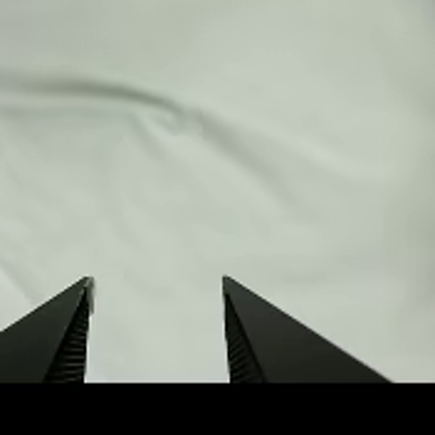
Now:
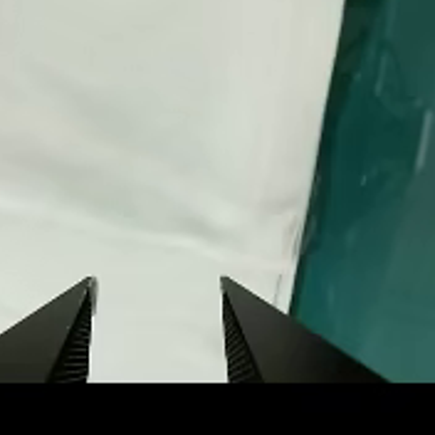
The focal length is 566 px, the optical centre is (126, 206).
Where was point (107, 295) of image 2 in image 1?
[203, 362]
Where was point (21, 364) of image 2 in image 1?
on the gripper
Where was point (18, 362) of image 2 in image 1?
on the gripper
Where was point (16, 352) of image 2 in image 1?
on the gripper
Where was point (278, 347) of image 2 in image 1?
on the gripper
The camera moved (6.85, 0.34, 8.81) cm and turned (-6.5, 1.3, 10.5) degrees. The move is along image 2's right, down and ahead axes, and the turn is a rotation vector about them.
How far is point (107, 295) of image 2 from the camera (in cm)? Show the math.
Match in image 1: (203, 362)
Lens distortion: small
Without the rotation = (203, 362) rotated by (6.5, -1.3, -10.5) degrees = (209, 280)
Shift in x = 209 - 107 = 102 px
Pixels from centre = 209 - 126 = 83 px
Depth = (focal length · move right - pixels from centre · move ahead) / shift = (566 · 6.85 - 83 · 8.81) / 102 = (3877.1 - 731.23) / 102 = 3145.87 / 102 = 30.8 cm
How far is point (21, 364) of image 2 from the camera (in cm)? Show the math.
Match in image 1: it moves with the camera, so can't triangulate
Estimated depth ≈ 13.5 cm
